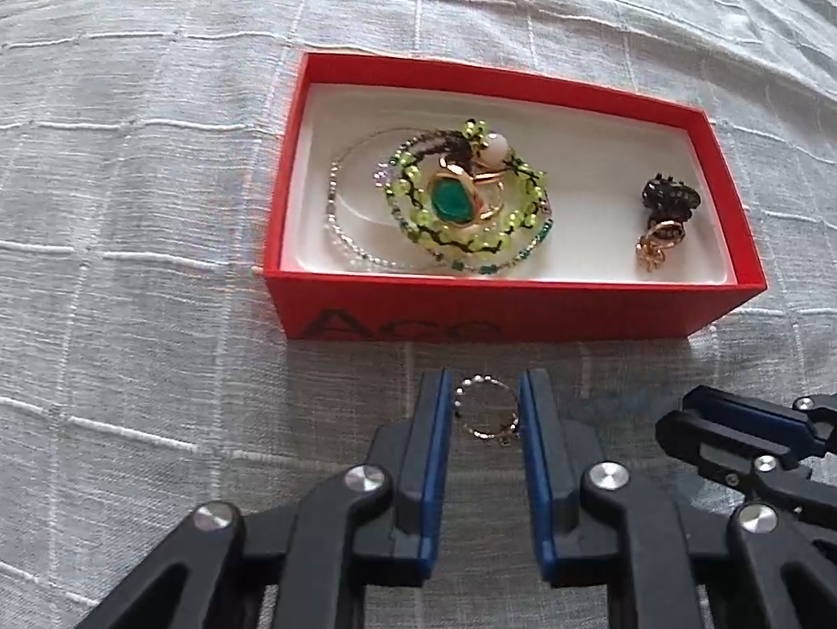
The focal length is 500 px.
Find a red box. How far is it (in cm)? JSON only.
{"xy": [504, 308], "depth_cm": 16.0}
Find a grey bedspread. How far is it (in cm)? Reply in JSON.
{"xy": [101, 155], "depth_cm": 18.1}
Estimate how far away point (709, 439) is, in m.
0.150
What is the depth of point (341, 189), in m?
0.166
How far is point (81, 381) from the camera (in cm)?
13.9
